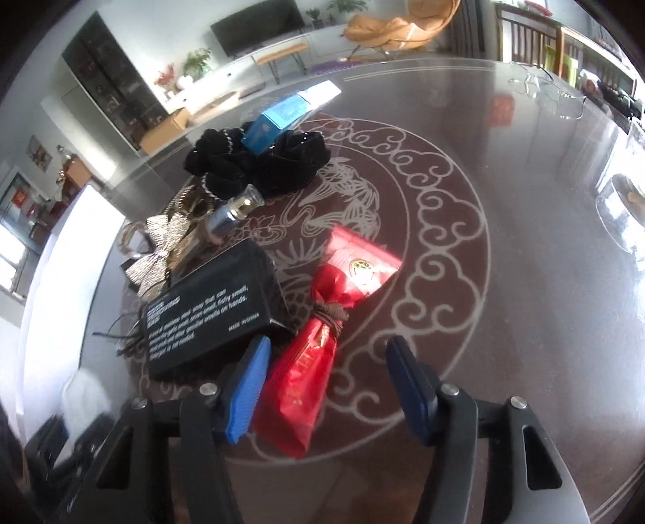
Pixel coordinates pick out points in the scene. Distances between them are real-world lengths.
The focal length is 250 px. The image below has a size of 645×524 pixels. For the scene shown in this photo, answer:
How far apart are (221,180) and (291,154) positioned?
0.217ft

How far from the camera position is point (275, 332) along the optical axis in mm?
132

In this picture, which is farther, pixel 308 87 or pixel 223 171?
pixel 308 87

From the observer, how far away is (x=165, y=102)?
1874 mm

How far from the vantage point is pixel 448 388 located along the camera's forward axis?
0.246 feet

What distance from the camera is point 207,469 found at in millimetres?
43

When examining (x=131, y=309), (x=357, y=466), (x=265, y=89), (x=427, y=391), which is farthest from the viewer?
(x=265, y=89)

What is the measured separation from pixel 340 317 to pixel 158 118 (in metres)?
3.373

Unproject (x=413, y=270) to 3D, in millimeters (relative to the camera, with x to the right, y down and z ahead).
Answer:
(59, -4, 160)

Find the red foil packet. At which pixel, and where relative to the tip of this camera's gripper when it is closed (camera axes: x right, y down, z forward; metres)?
(323, 343), offset (-0.002, -0.002, -0.003)

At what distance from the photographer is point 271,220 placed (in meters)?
0.218

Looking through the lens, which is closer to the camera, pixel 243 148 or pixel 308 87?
pixel 243 148

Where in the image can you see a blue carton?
[278, 117]

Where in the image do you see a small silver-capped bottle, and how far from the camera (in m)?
(234, 212), 0.194 m

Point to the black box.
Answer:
[210,319]

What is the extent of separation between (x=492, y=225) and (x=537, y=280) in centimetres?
5.5

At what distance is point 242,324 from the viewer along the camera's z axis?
128 millimetres

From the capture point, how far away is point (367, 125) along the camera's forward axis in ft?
0.810

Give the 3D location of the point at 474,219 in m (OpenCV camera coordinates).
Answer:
(0.113, -0.044, 0.162)

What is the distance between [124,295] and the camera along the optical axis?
0.250 metres

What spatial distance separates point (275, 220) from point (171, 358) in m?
0.143
